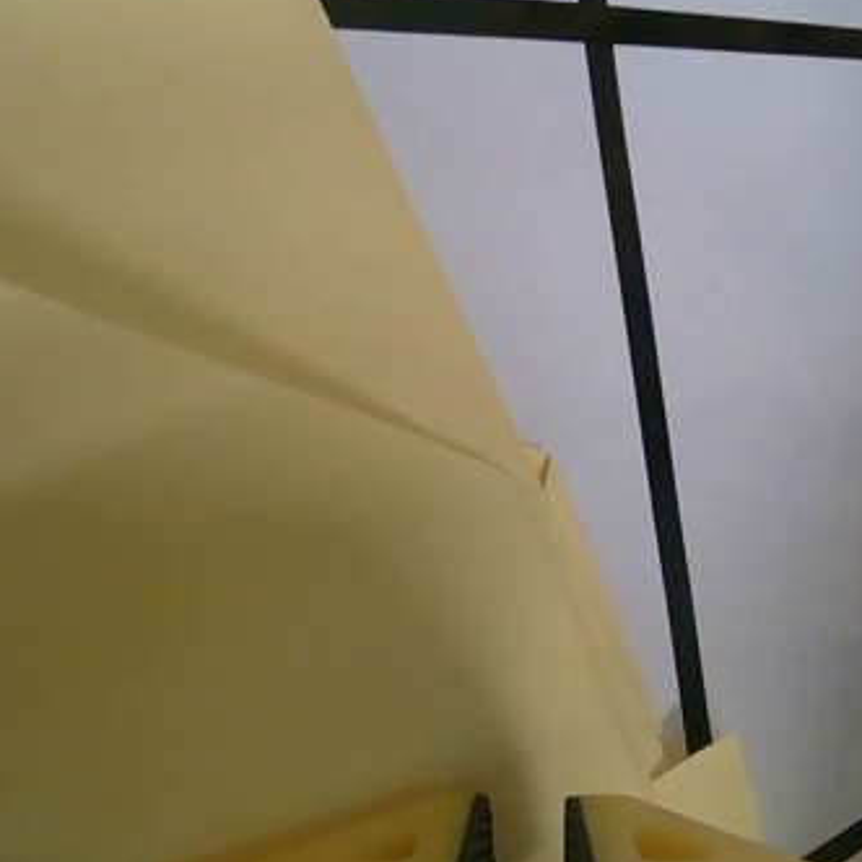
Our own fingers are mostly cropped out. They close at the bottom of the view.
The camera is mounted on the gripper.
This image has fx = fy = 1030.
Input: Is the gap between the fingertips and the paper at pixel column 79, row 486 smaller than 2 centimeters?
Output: Nope
